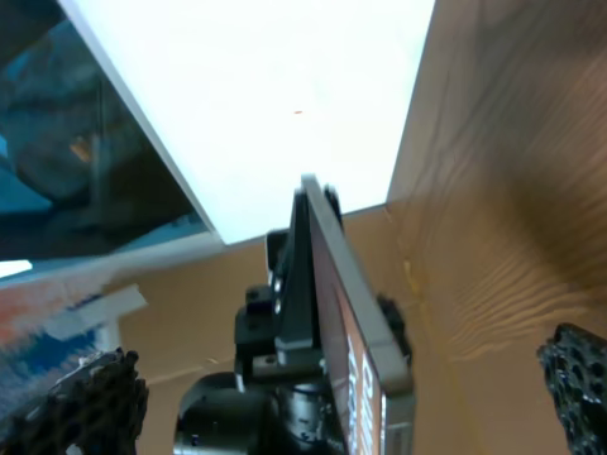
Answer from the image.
Comparing the spot at pixel (49, 424) and the spot at pixel (388, 195), the more distant object is the spot at pixel (388, 195).
Comparing the spot at pixel (70, 221) and the spot at pixel (445, 134), the more distant object is the spot at pixel (70, 221).
Comparing the spot at pixel (570, 271) and the spot at pixel (593, 405), the more distant object is the spot at pixel (570, 271).
A straight line from the spot at pixel (334, 119) to the spot at pixel (70, 221) would be 49.2 cm long.
